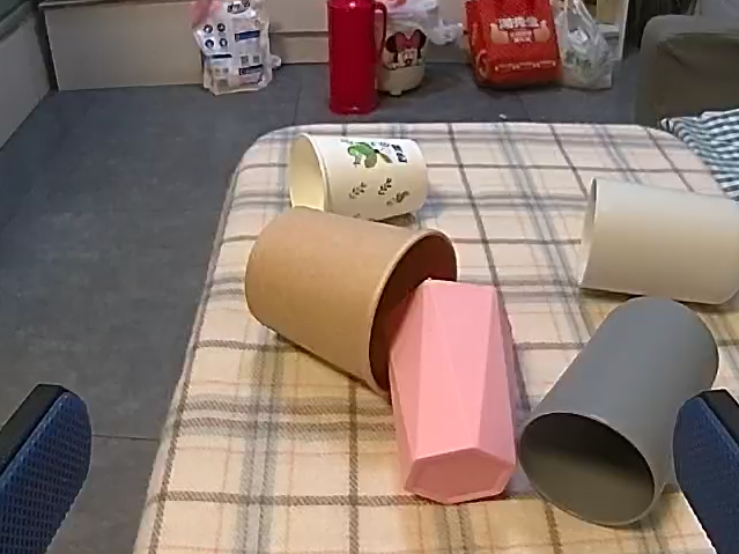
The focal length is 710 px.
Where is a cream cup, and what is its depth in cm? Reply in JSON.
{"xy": [667, 239], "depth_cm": 39.9}
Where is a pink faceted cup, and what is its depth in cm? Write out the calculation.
Position in the image: (450, 404)
Edge pixels: (390, 391), (516, 391)
Span in pixels = 516 - 390 = 126 px
Physical span ≈ 5.9 cm
Depth = focal length · physical span / span in pixels = 710 · 5.9 / 126 = 33.2 cm
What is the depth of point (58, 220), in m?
1.423
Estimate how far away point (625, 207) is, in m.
0.407
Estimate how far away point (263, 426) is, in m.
0.354
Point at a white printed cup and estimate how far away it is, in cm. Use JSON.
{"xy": [357, 176], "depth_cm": 46.8}
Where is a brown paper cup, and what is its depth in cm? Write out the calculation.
Position in the image: (344, 292)
Edge pixels: (303, 350), (377, 222)
Span in pixels = √((377 - 303)² + (350 - 222)²) = 148 px
Physical span ≈ 7.6 cm
Depth = focal length · physical span / span in pixels = 710 · 7.6 / 148 = 36.5 cm
